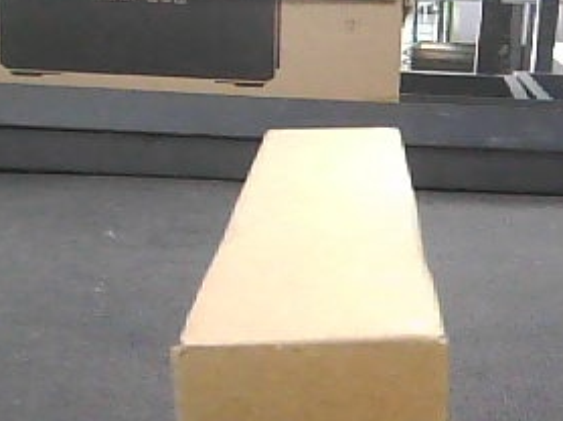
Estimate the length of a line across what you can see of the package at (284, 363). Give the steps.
True span ~ 5.5 cm
Opposite edges: (172, 372), (449, 352)
Span in pixels = sqrt((449 - 172)**2 + (372 - 352)**2) = 278 px
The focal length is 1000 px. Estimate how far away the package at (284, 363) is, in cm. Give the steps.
Depth = focal length * true span / span in pixels = 1000 * 5.5 / 278 = 19.8 cm
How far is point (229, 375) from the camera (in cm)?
19.6
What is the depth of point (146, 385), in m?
0.51
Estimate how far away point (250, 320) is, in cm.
20.5
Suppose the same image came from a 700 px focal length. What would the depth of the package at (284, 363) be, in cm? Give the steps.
Depth = focal length * true span / span in pixels = 700 * 5.5 / 278 = 13.8 cm
